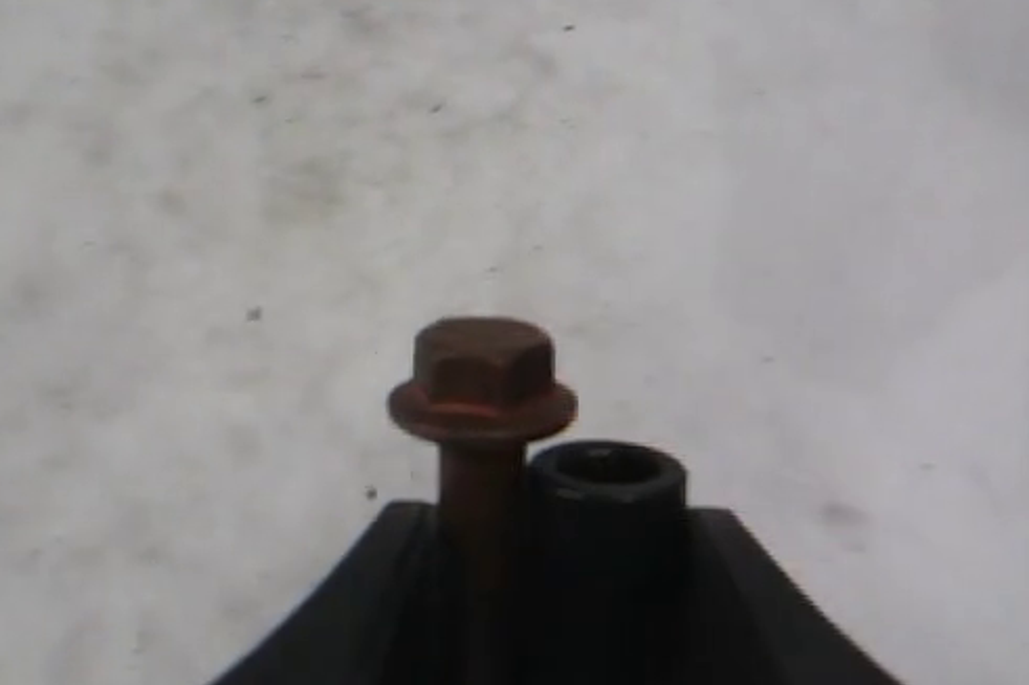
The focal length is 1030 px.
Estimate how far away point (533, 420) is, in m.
0.109
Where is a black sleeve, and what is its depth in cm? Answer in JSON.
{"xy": [602, 608], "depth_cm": 10.9}
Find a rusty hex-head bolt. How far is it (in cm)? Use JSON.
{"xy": [485, 386], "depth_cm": 10.8}
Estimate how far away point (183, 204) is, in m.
0.235
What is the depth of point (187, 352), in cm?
21.7
